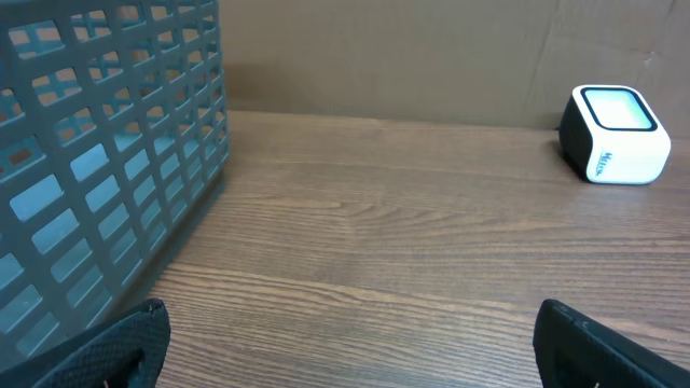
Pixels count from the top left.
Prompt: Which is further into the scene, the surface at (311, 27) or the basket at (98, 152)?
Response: surface at (311, 27)

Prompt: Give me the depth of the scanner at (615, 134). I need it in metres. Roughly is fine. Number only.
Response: 0.42

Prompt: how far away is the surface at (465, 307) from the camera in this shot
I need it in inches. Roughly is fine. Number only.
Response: 11

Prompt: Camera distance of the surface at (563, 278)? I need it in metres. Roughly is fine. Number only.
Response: 0.32

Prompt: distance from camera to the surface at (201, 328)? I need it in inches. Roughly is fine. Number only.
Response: 11

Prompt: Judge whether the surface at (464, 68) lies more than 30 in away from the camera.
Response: No

